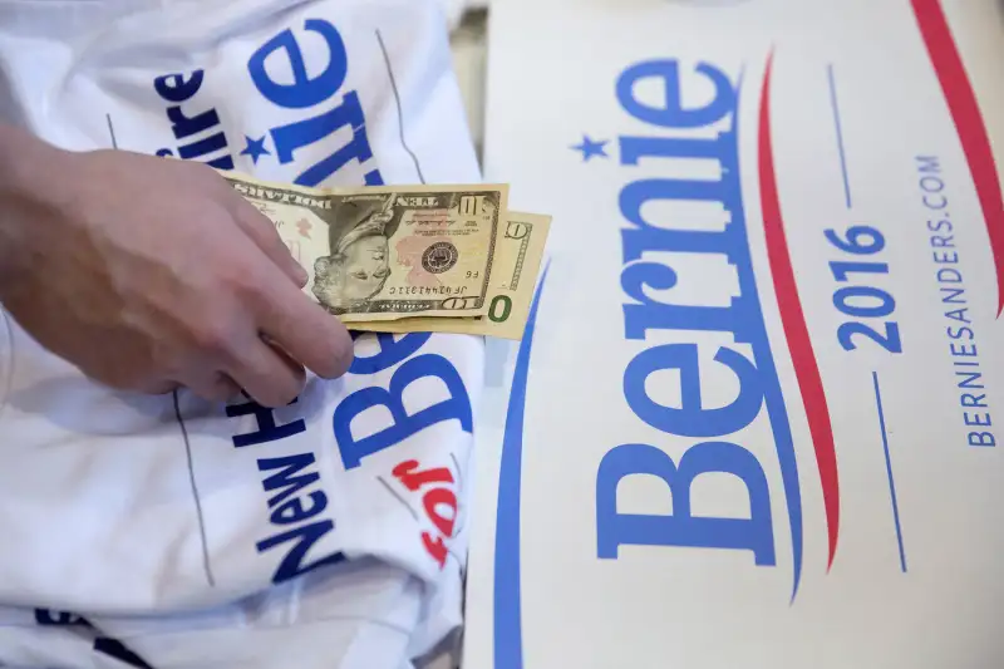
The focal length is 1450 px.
Question: Compute the norm of the vector from the spot at pixel (362, 465) to the banknote at (388, 245).
(A) 135 millimetres
(B) 62 millimetres
(C) 296 millimetres
(D) 28 millimetres
Answer: (A)

Question: Tell me how far into the scene the spot at pixel (865, 255) sits, measured from the camera.
(A) 414 millimetres
(B) 786 millimetres
Answer: (B)

Question: Is the camera more than 300 millimetres away from the banknote at (388, 245)?
(A) No
(B) Yes
Answer: (B)

Question: How much extra depth does the spot at pixel (678, 190) have over the spot at pixel (362, 465)?
(A) 67 millimetres
(B) 34 millimetres
(C) 17 millimetres
(D) 133 millimetres
Answer: (D)

Question: What's the depth of the spot at pixel (870, 404) in this frame?
(A) 735 millimetres
(B) 1326 millimetres
Answer: (A)

Question: How far is the spot at pixel (870, 404) to the spot at pixel (678, 190)?
(A) 88 millimetres
(B) 166 millimetres
Answer: (B)

